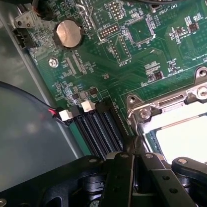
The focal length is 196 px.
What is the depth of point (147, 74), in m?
0.151
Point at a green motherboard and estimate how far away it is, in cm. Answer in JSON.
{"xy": [157, 43], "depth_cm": 14.3}
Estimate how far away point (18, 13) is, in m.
0.162
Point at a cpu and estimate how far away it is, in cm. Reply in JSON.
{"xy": [192, 138], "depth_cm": 15.0}
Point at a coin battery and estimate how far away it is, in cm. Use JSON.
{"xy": [68, 34], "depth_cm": 14.7}
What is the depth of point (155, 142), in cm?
16.2
